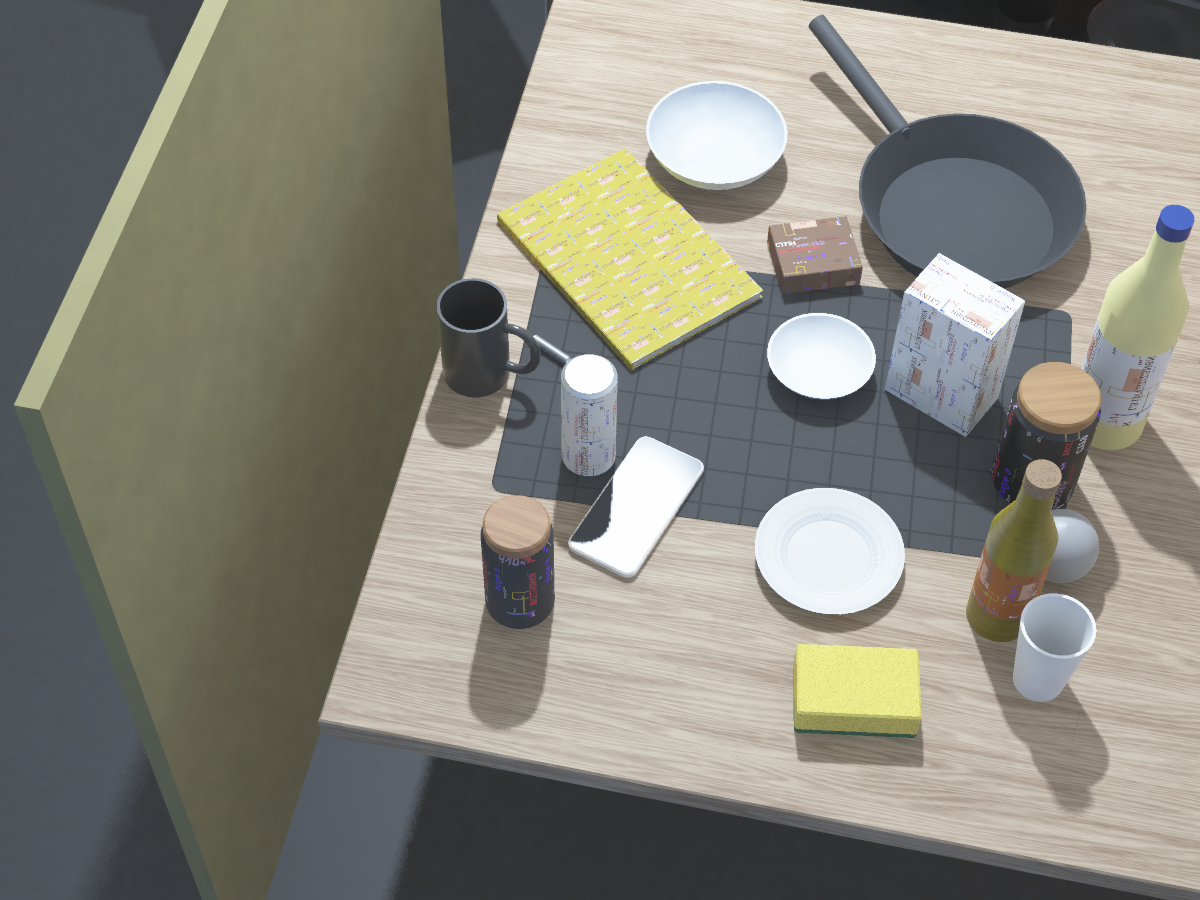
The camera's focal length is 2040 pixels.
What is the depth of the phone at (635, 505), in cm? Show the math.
Real size ≈ 7.4 cm
Edge pixels: (605, 486), (667, 526)
Size in pixels = √((667 − 605)² + (526 − 486)²) = 74 px
Depth = focal length × real size ÷ size in pixels = 2040 × 7.4 ÷ 74 = 204.0 cm
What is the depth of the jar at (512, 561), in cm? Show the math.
Real size ≈ 6.3 cm
Edge pixels: (482, 562), (553, 561)
Size in pixels = √((553 − 482)² + (562 − 561)²) = 71 px
Depth = focal length × real size ÷ size in pixels = 2040 × 6.3 ÷ 71 = 181.0 cm
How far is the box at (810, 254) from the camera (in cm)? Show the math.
Real size ≈ 9.0 cm
Edge pixels: (772, 260), (856, 249)
Size in pixels = √((856 − 772)² + (260 − 249)²) = 85 px
Depth = focal length × real size ÷ size in pixels = 2040 × 9.0 ÷ 85 = 216.0 cm
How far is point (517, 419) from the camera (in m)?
2.03
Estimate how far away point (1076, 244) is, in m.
2.17
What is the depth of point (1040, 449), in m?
1.89
